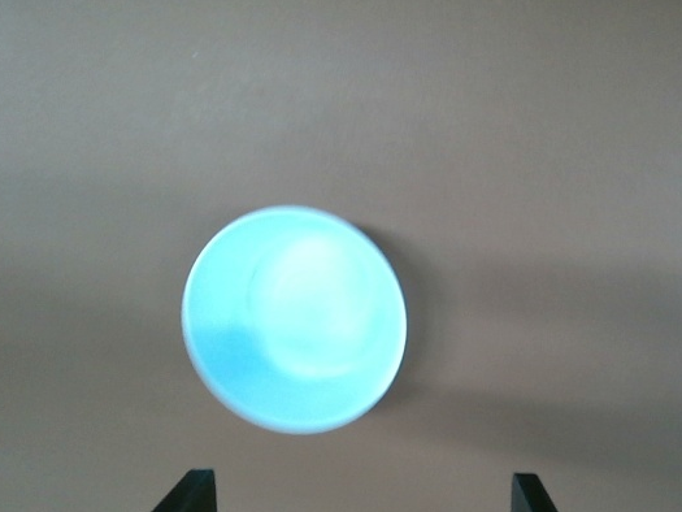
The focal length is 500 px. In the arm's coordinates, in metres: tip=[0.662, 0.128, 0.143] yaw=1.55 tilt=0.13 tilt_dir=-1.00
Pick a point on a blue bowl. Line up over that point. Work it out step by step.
Blue bowl: at (296, 317)
Going straight down, the gripper lands at: (407, 353)
Offset right in the picture ≈ -0.067 m
Offset up in the picture ≈ 0.024 m
Picture right, in the arm's axes = (cos(yaw), sin(yaw)) = (cos(1.55), sin(1.55)) = (0.021, 1.000)
Picture up, in the arm's axes = (-sin(yaw), cos(yaw)) = (-1.000, 0.021)
Move = offset right × picture right + offset up × picture up = -0.067 × (0.021, 1.000) + 0.024 × (-1.000, 0.021) = (-0.025, -0.066) m
New position = tip + move = (0.662, 0.128) + (-0.025, -0.066) = (0.637, 0.062) m
Distance to move = √((-0.025)² + (-0.066)²) = 0.071 m
Lined up before moving (within 0.02 m)? 0.071 ≥ 0.02, so no
